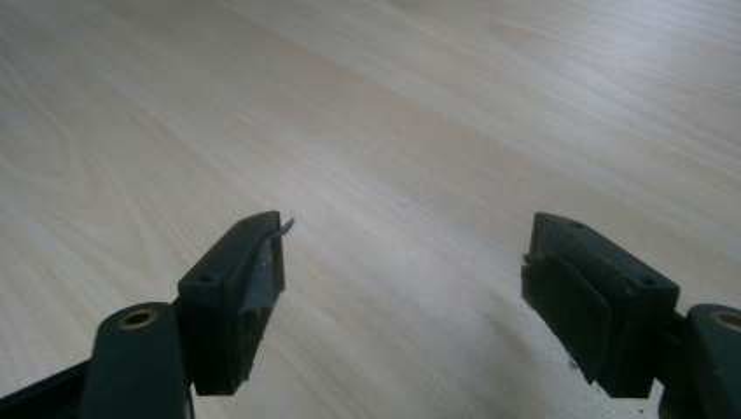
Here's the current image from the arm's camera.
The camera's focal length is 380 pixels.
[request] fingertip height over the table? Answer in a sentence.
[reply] I'd estimate 2.8cm.
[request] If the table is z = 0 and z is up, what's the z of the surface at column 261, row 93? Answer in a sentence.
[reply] Its height is 0.0cm.
